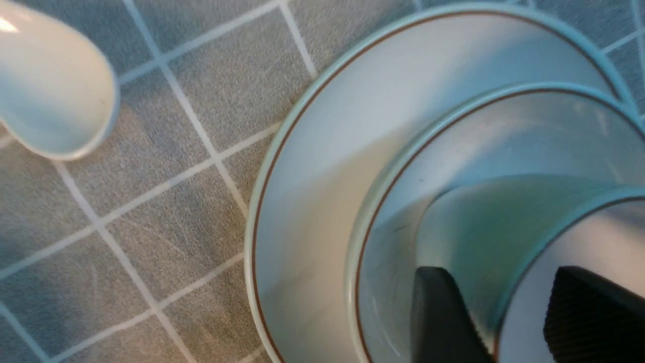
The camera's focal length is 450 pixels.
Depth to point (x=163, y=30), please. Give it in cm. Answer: I'd say 15.2 centimeters.
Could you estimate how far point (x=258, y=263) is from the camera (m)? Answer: Maybe 0.163 meters.
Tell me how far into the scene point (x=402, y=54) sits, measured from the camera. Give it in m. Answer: It's 0.162 meters away.
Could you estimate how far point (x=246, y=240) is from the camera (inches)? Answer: 6.4 inches from the camera.
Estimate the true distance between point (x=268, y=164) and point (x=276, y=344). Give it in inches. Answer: 2.8 inches
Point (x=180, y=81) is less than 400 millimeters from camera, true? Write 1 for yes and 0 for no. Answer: 1
